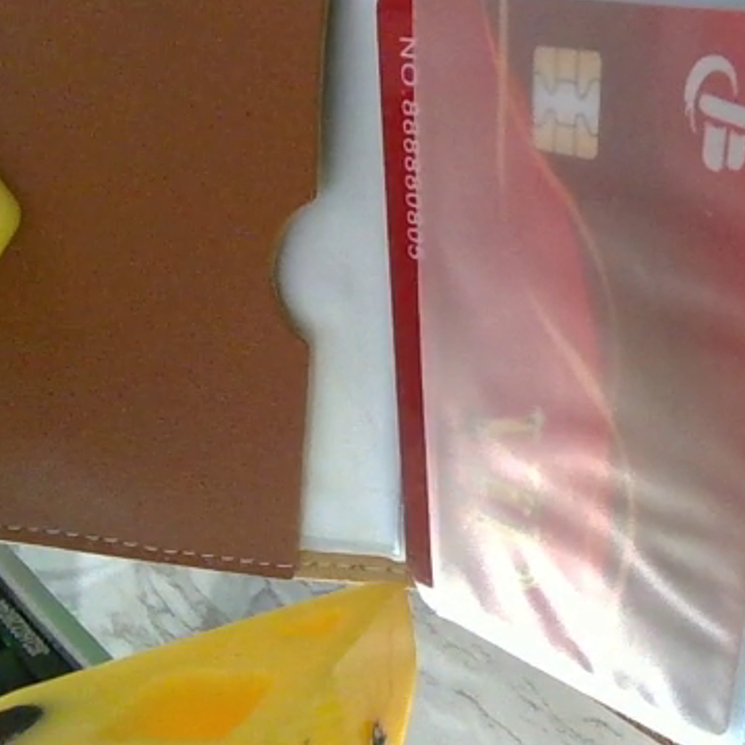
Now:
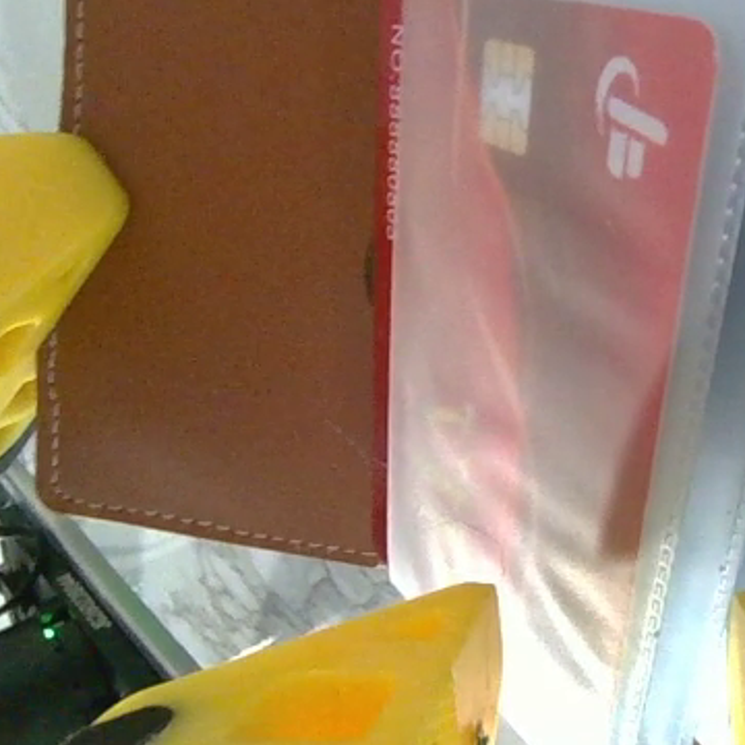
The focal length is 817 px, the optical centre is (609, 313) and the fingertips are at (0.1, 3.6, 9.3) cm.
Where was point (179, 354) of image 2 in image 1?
[97, 365]
